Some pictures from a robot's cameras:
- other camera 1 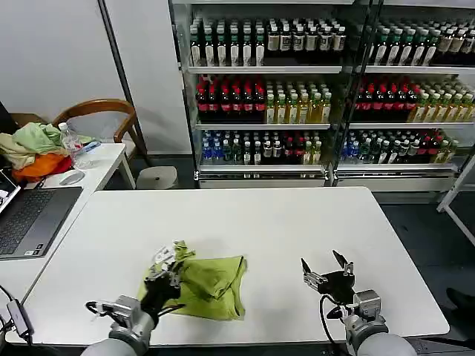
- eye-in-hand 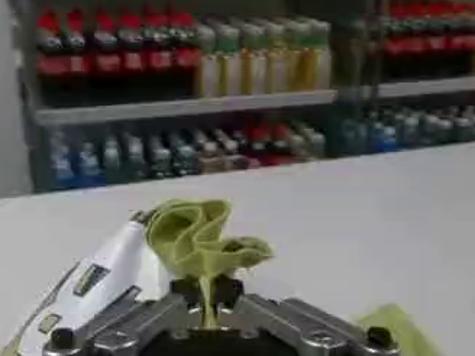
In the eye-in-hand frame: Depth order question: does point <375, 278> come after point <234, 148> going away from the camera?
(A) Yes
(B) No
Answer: B
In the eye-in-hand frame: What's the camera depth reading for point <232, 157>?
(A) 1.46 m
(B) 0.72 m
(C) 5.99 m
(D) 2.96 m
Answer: A
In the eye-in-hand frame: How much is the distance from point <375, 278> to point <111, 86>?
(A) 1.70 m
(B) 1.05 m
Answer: B
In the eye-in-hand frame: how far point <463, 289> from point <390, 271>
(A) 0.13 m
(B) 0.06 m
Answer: B
